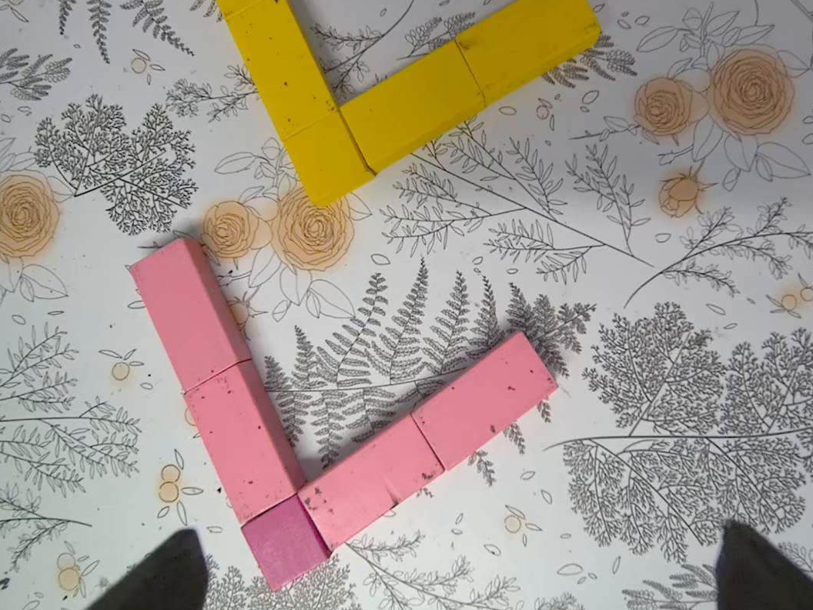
Is the separation between the small magenta cube located at x=287, y=547 and the tool tip below 400 mm?
A: No B: Yes
Answer:
B
For the next grasp on the light pink brick located at x=184, y=300, shift left or shift right?
A: left B: right
Answer:
A
Is the light pink brick located at x=184, y=300 still farther away than 320 mm along the line the tool tip is pointing?
A: Yes B: No
Answer:
B
